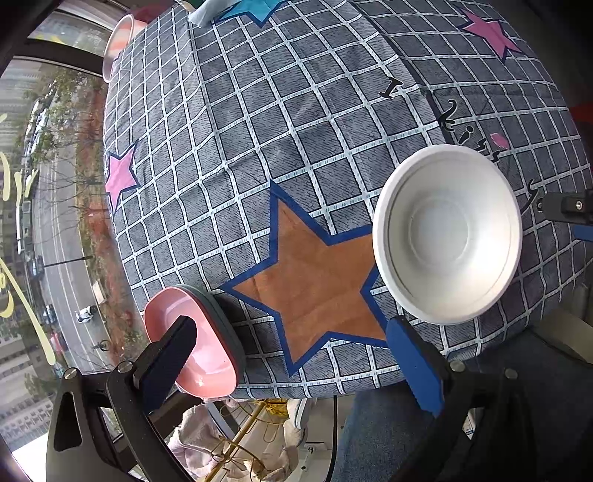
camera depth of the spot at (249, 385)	0.258 m.
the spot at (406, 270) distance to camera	0.172 m.
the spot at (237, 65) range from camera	0.210 m.
